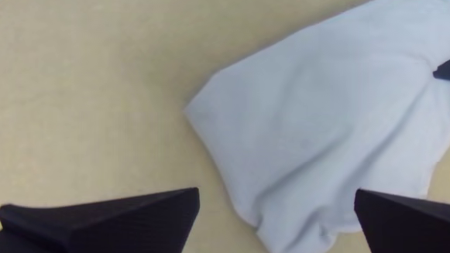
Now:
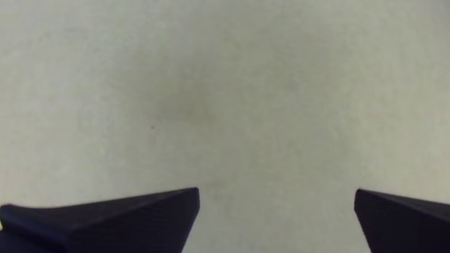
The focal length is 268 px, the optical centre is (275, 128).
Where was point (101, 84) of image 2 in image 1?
[93, 147]
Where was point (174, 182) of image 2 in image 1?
hidden
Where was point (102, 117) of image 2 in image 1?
[96, 178]
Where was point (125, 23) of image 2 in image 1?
[112, 86]
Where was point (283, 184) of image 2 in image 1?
[259, 236]
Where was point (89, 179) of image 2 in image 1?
hidden
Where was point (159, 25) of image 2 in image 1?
[143, 89]
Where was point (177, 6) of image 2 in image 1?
[160, 69]
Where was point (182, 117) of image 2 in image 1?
[167, 180]
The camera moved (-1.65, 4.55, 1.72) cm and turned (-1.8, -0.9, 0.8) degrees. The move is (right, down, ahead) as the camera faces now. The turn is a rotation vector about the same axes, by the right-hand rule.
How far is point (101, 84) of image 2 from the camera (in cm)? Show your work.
Match in image 1: (93, 147)
Lens distortion: too large to triangulate
Depth: about 17.2 cm
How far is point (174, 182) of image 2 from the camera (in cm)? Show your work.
Match in image 1: hidden, so can't triangulate
Depth: about 18.5 cm
